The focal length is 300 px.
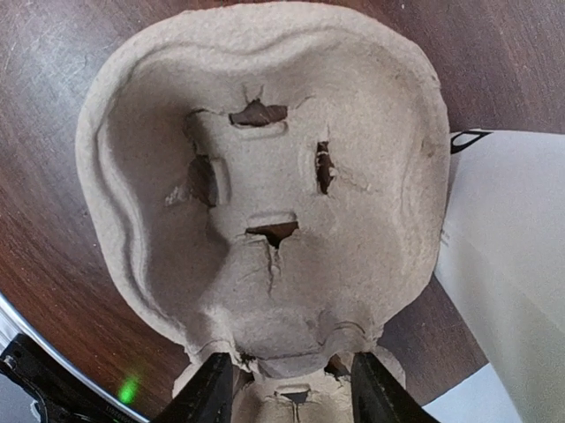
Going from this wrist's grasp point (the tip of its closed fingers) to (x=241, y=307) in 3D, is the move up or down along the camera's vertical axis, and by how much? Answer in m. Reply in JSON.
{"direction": "up", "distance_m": 0.021}

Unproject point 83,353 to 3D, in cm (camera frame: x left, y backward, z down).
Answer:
(13.3, -14.8, 9.4)

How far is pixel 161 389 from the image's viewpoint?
16.1 cm

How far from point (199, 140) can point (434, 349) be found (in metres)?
0.185

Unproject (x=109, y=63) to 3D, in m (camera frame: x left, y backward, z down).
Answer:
(0.045, -0.060, -0.037)

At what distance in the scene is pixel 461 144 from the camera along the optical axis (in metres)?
0.093

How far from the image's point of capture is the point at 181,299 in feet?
0.319

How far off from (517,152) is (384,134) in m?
0.041

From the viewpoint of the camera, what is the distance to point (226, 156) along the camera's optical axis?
11.3cm

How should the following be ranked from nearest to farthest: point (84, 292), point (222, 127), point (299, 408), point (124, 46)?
point (124, 46) → point (222, 127) → point (84, 292) → point (299, 408)

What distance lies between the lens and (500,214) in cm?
6.1

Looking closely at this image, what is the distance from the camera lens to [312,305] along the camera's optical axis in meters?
0.097

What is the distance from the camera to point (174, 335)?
0.299 ft

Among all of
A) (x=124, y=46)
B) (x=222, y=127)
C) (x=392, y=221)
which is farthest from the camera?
(x=222, y=127)

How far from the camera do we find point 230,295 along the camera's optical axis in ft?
0.342

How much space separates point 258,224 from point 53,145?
0.336 feet

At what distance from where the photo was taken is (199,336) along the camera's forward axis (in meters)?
0.098

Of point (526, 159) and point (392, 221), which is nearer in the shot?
point (526, 159)

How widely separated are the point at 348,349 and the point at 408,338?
0.086 m

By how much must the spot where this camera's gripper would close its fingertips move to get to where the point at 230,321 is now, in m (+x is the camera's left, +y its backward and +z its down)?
(0.021, -0.005, -0.016)

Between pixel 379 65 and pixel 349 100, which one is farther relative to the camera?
pixel 349 100

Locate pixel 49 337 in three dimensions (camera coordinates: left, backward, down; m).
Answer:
(0.158, -0.143, 0.086)

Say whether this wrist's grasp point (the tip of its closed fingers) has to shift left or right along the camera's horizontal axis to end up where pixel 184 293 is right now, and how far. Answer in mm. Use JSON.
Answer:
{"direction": "left", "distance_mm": 38}

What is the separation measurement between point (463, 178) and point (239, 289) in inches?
3.33

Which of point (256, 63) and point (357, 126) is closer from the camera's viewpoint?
point (256, 63)

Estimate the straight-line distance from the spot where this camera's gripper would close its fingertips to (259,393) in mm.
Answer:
90

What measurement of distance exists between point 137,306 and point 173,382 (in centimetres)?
10.9
